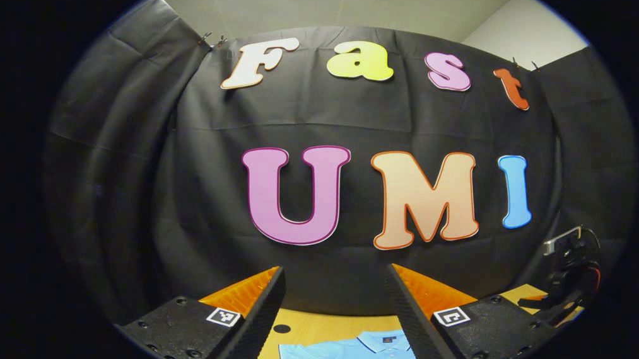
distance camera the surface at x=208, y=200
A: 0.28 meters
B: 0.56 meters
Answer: B
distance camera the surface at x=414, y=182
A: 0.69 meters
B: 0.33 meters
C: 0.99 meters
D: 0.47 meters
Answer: D
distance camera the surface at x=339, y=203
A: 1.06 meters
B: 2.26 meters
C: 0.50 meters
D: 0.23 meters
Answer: C
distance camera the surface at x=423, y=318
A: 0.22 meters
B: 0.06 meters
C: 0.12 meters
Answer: B
